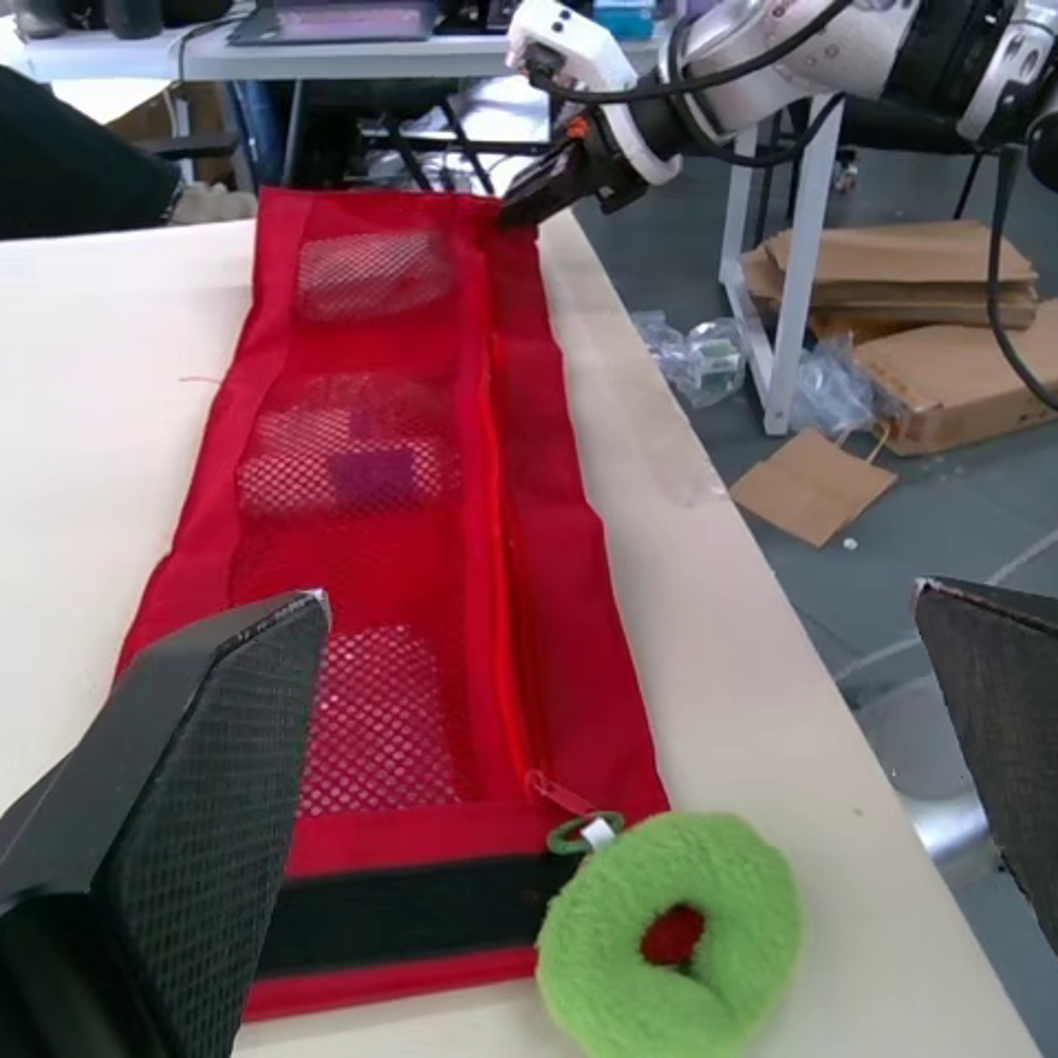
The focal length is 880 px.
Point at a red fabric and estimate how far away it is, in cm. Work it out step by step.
Location: (391, 461)
Endpoints: (148, 582), (580, 480)
Size in pixels = √((580 − 148)² + (582 − 480)²) = 444 px
Physical size ≈ 17.2 cm
Depth = focal length × physical size ÷ size in pixels = 880 × 17.2 ÷ 444 = 34.1 cm
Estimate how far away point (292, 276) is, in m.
0.487
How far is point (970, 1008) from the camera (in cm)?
21.7
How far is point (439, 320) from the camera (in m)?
0.463
